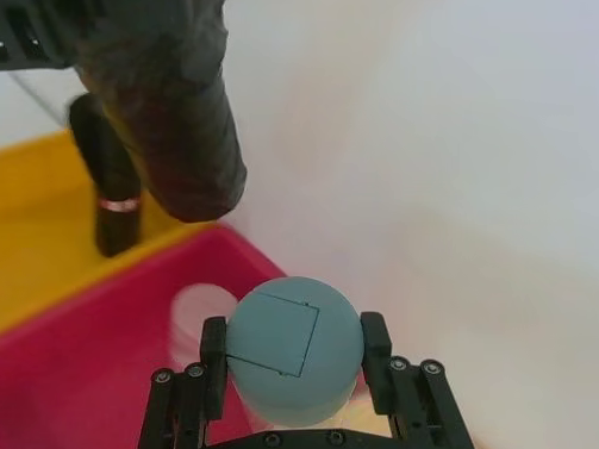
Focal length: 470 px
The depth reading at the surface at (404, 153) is 28.7 cm.
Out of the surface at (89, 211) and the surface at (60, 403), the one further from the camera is the surface at (89, 211).
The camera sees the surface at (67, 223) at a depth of 45.4 cm.
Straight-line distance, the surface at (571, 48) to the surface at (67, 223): 43.4 cm.
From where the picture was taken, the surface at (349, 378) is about 15.7 cm away.
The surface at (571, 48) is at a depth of 21.3 cm.
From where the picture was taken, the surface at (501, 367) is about 30.2 cm away.
